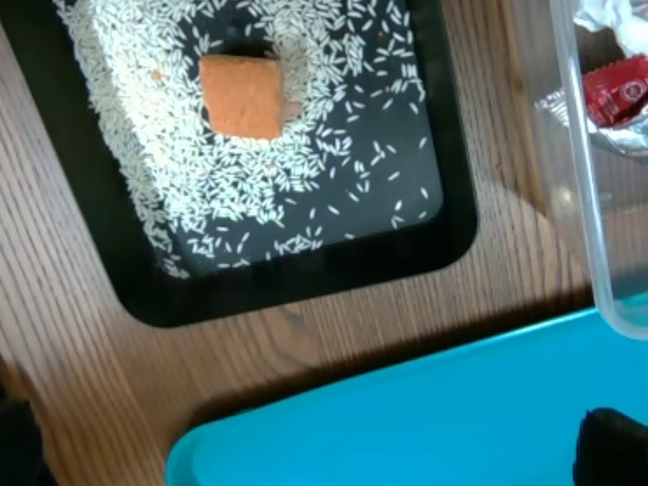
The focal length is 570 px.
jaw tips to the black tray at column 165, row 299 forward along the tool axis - 7.7 inches
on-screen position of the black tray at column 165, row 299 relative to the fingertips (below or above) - above
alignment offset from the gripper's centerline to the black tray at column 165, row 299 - left 3.1 inches, down 4.0 inches
